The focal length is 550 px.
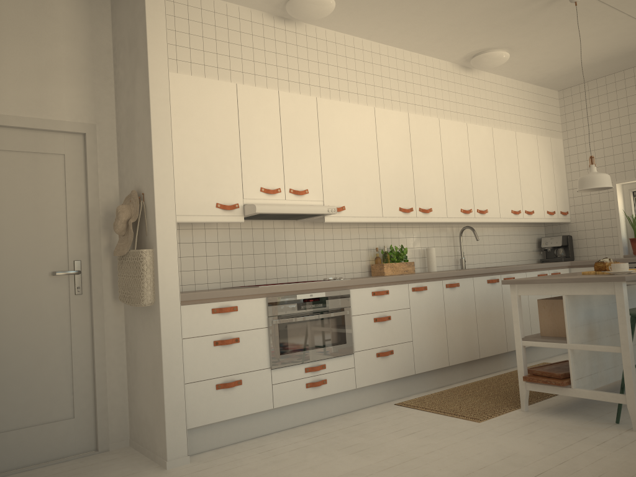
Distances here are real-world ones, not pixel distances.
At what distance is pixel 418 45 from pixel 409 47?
8 centimetres

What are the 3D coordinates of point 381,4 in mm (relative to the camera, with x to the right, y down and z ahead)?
(456, -1666, 3982)

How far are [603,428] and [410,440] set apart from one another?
3.63 feet

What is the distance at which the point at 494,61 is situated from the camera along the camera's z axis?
5.04 metres

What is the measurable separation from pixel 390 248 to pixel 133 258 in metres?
2.38

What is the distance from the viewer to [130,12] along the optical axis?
3332 mm

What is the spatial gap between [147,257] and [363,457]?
5.25 feet

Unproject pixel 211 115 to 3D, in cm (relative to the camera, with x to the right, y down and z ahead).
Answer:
(-70, -79, 363)

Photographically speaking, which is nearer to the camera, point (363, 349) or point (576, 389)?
point (576, 389)

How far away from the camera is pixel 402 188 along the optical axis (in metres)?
4.66

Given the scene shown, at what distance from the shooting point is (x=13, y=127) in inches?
128

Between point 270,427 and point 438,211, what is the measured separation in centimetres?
243

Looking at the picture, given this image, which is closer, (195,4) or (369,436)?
(369,436)

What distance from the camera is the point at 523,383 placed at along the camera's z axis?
361 cm

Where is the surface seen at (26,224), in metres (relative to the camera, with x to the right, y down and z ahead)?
(-1.72, -0.06, 3.25)

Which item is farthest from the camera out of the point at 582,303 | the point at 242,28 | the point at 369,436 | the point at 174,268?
the point at 242,28

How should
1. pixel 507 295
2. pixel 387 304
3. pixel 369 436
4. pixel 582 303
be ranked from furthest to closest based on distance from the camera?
pixel 507 295 → pixel 387 304 → pixel 582 303 → pixel 369 436

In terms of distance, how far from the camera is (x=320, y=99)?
166 inches

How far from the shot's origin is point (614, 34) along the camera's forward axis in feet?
15.8

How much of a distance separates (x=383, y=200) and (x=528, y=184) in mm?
2144

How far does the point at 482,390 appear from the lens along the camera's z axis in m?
4.24

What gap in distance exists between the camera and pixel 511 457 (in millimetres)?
2794

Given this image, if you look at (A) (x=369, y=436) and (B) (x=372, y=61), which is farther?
(B) (x=372, y=61)
